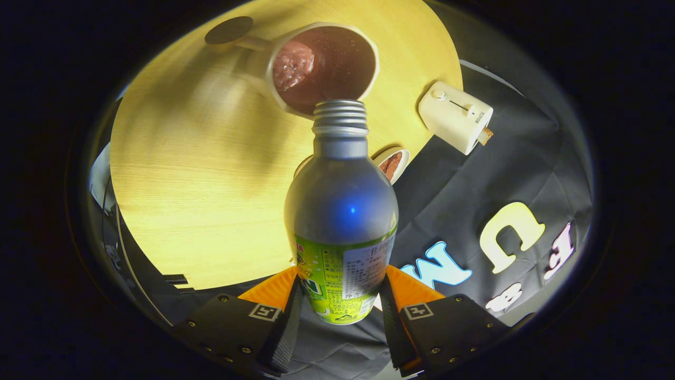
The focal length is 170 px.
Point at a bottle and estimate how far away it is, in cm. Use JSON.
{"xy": [340, 207], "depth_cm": 7.3}
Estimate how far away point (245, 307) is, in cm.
6.3
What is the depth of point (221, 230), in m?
0.294
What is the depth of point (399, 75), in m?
0.255
